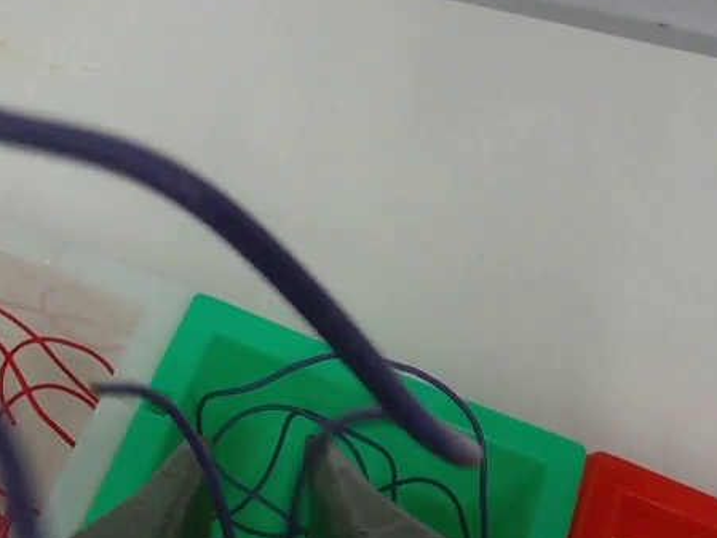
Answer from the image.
hand lateral shift for the green tray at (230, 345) (mm): left: 8
the green tray along-axis offset from fingertips (mm): 49
